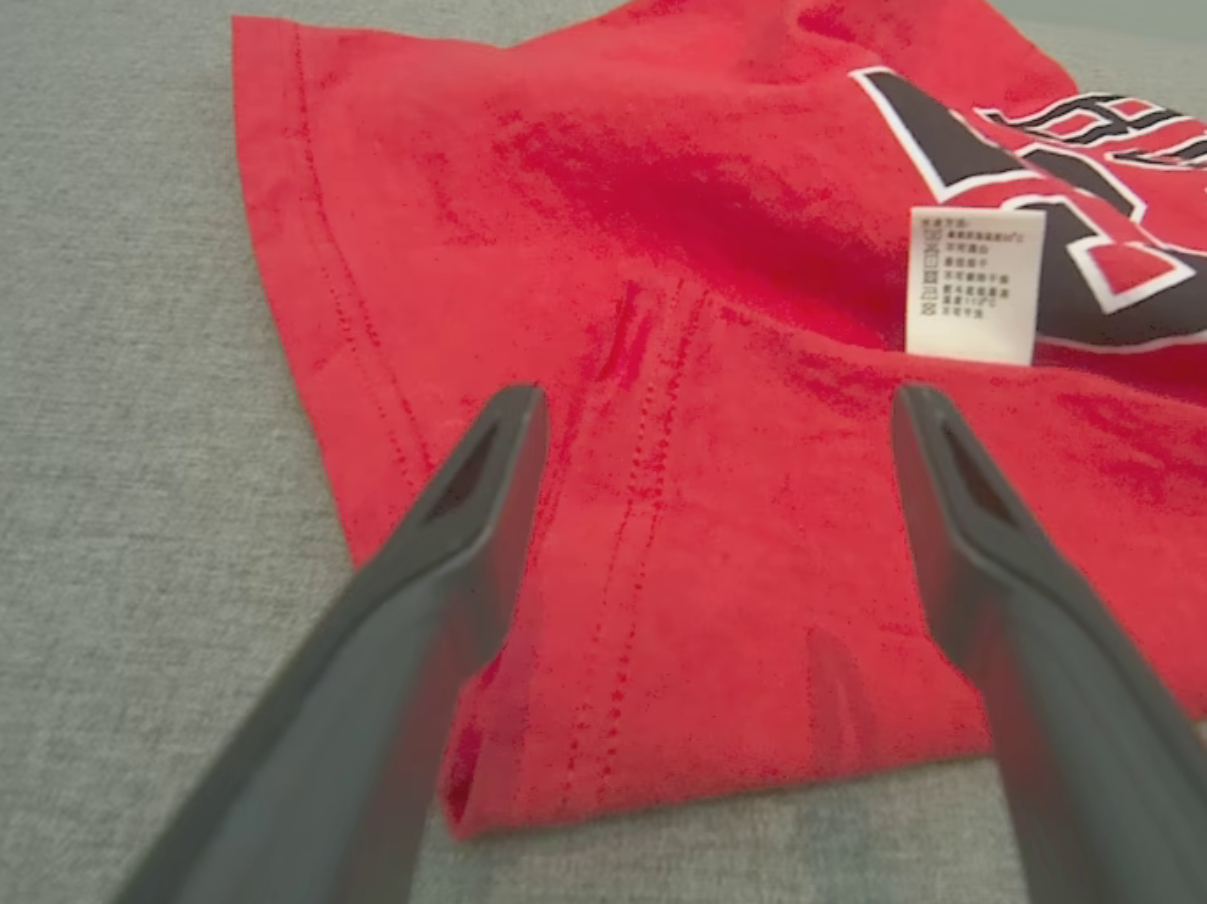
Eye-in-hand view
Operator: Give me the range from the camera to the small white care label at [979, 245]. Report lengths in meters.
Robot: The small white care label at [979, 245] sits about 0.172 m away.
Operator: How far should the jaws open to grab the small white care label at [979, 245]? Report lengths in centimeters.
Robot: 2.5 cm or so.
